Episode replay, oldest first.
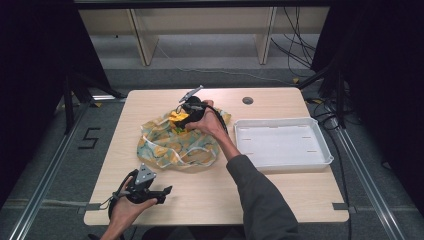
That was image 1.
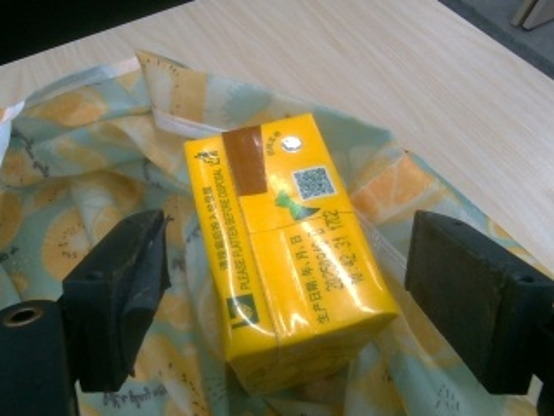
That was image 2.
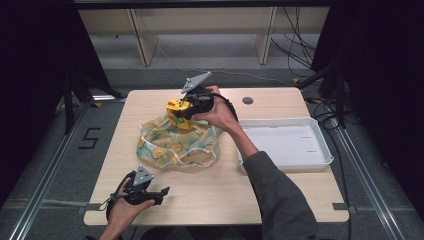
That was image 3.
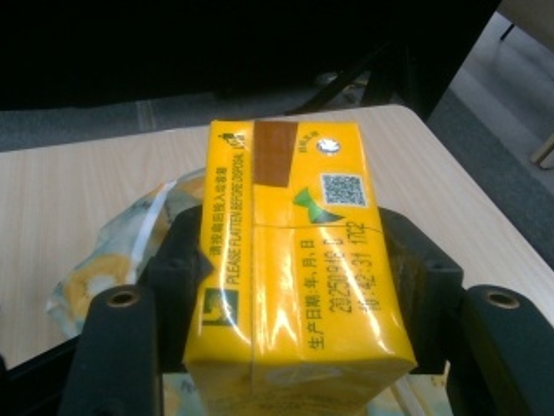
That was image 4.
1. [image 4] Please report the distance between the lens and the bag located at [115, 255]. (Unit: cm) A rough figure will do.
23 centimetres
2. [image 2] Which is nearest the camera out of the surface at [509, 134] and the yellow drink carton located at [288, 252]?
the yellow drink carton located at [288, 252]
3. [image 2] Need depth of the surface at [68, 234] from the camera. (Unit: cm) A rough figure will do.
21 centimetres
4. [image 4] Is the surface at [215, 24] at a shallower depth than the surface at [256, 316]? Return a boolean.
false
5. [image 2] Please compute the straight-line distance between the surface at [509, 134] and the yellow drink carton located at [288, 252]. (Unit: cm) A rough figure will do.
23 centimetres
